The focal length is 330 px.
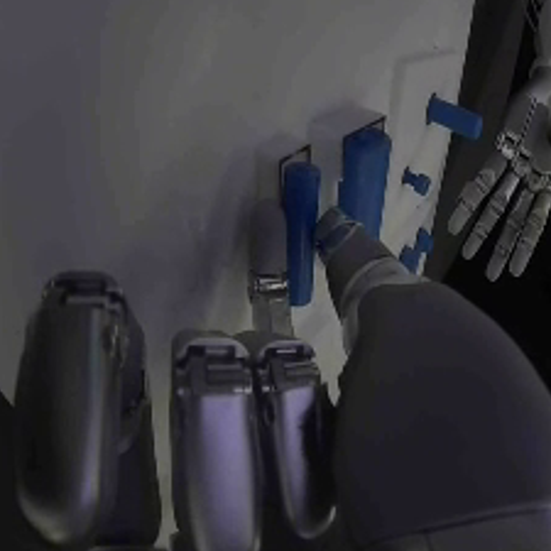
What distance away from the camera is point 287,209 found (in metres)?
0.139

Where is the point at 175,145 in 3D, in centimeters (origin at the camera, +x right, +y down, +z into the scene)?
(-3.5, -3.5, 10.9)

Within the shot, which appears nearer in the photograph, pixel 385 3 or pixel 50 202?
pixel 50 202

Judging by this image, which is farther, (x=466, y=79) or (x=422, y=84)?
(x=466, y=79)

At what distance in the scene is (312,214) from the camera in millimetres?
138

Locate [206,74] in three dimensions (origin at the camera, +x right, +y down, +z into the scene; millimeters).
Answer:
(-25, -56, 108)

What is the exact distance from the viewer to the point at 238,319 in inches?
6.55

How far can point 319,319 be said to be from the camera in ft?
0.707

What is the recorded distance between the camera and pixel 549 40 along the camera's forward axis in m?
0.247

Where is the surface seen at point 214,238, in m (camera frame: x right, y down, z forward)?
(-0.026, -0.012, 0.138)

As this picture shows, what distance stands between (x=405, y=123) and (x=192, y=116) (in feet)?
0.554

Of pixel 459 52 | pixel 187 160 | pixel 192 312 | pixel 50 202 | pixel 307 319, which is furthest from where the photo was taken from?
pixel 459 52

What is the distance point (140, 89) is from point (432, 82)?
0.759 feet

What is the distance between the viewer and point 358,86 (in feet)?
0.557

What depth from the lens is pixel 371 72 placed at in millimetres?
173

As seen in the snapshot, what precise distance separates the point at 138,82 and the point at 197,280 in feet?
0.221

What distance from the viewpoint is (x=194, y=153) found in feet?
0.381

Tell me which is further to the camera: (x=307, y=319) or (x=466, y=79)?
(x=466, y=79)

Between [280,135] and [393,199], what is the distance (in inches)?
5.50

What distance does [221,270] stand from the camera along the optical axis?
0.147 metres

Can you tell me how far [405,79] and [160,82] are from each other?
16.8cm

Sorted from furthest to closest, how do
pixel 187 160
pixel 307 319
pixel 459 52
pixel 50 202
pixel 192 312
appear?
pixel 459 52, pixel 307 319, pixel 192 312, pixel 187 160, pixel 50 202

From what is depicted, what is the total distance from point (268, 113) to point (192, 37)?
0.145ft
